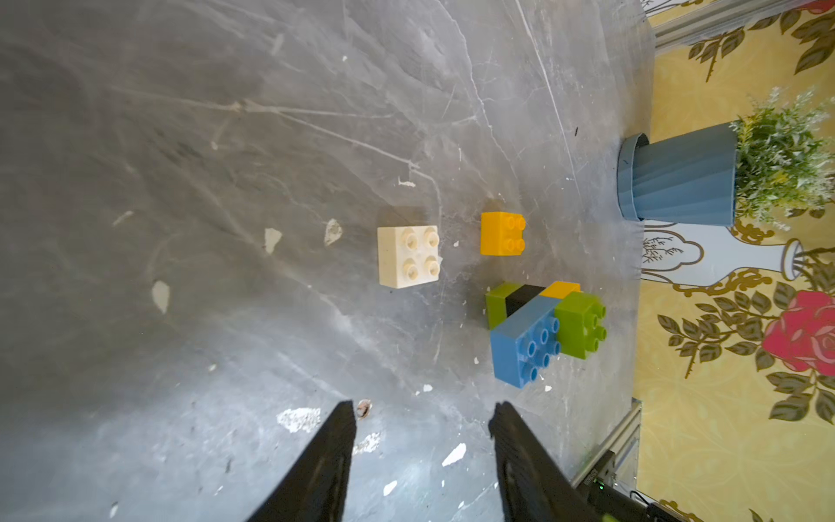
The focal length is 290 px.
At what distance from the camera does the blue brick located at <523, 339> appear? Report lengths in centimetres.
Around 17.6 cm
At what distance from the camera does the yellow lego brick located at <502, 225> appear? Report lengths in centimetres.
Around 22.2 cm
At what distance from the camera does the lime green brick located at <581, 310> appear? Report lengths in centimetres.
Around 18.9 cm
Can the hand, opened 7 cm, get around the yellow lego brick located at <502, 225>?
Yep
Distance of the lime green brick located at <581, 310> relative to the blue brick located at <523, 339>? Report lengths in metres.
Around 0.046 m
